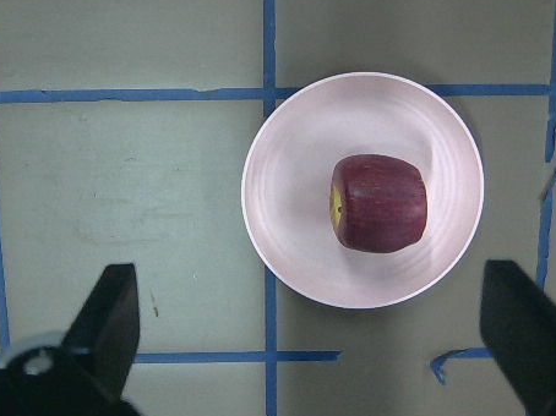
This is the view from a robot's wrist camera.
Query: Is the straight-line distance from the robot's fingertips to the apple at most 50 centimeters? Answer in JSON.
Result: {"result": true}
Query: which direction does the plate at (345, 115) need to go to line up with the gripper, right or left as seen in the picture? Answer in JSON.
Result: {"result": "left"}
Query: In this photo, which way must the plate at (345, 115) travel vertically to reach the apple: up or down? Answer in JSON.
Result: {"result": "down"}
